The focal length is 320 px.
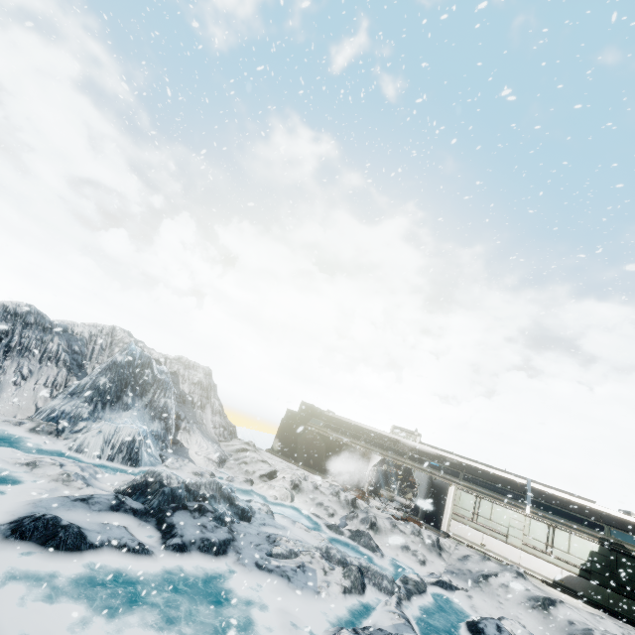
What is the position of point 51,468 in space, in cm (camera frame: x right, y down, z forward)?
(-922, 524, 1099)

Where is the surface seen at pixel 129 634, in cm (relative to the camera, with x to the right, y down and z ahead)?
(-366, 617, 618)

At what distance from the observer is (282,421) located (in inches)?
1090

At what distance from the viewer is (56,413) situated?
50.7ft

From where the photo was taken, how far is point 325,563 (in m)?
11.1

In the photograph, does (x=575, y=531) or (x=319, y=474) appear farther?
(x=319, y=474)

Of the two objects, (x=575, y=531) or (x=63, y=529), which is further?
(x=575, y=531)

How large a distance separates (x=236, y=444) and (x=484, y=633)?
58.7ft

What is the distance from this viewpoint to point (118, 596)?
7.08m

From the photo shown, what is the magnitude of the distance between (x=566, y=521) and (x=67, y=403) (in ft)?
90.5

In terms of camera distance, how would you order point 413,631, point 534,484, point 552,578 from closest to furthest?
point 413,631, point 552,578, point 534,484

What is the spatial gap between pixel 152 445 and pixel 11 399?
7.07m

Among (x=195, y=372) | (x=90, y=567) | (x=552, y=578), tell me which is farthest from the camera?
(x=195, y=372)

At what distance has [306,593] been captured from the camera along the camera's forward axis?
30.7 feet

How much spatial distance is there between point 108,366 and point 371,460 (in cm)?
1842

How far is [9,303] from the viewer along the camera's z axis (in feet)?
59.4

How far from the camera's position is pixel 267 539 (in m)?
11.6

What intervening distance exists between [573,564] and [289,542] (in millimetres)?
15487

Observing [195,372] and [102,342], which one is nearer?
[102,342]

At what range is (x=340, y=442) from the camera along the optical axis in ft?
80.5

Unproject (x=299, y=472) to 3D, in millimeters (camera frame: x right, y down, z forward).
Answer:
(-1229, 10400, 21266)

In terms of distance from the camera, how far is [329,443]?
81.7 ft

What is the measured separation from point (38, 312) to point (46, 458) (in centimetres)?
1190
